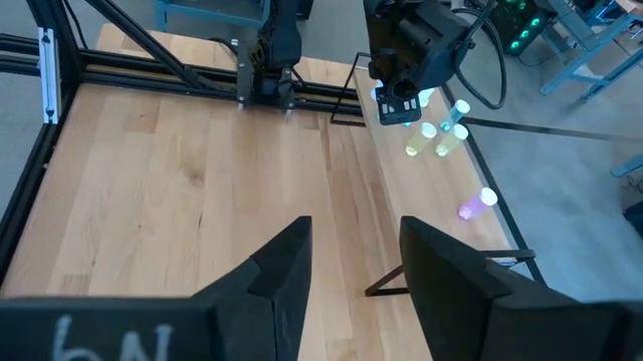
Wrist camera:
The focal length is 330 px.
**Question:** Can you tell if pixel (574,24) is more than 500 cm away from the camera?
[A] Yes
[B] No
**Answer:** [B]

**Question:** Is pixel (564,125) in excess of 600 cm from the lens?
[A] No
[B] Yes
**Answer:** [A]

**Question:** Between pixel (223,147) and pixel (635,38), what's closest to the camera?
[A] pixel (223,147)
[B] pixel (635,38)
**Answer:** [A]

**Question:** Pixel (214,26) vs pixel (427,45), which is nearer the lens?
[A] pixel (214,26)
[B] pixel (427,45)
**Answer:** [B]

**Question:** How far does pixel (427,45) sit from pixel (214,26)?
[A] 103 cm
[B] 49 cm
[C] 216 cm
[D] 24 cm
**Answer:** [C]

